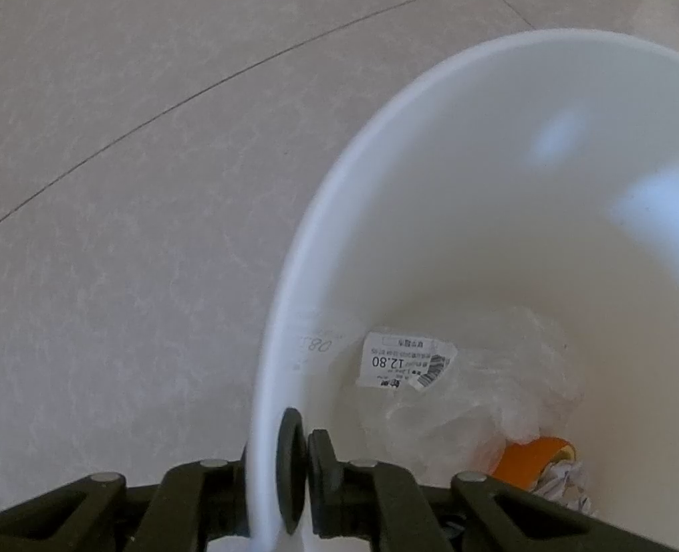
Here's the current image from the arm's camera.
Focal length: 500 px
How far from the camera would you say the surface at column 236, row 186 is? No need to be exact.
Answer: ~0.33m.
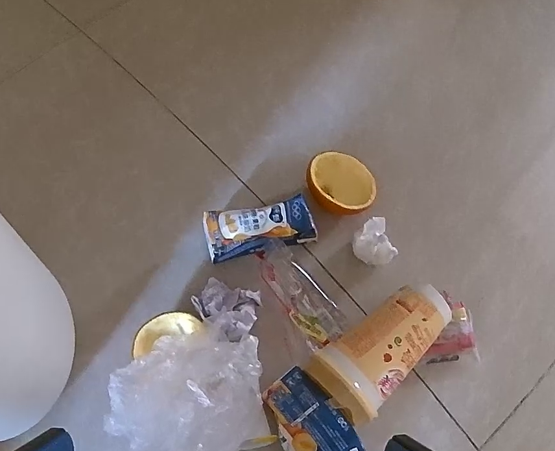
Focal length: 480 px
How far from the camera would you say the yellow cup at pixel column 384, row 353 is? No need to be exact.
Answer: ~0.40m.
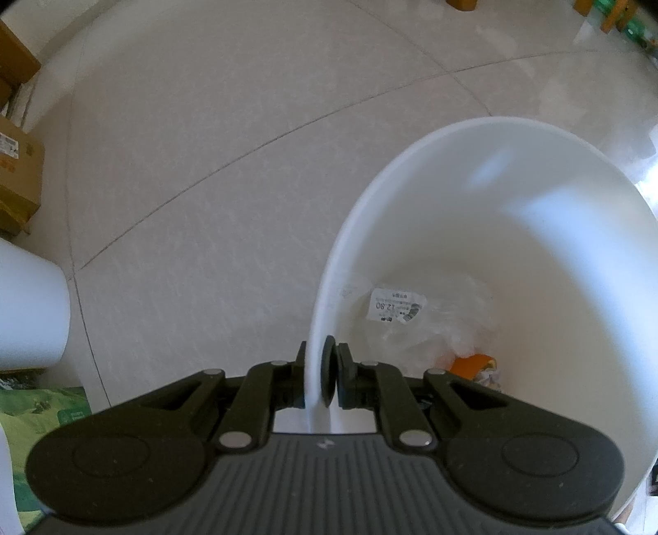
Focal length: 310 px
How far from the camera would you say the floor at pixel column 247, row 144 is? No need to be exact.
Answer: ~0.35m.
